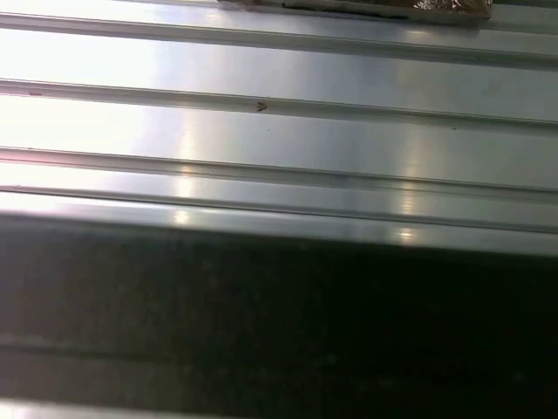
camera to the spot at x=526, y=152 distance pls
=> About 19.7 cm.
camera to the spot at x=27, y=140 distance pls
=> About 19.5 cm.
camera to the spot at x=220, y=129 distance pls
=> About 19.9 cm.
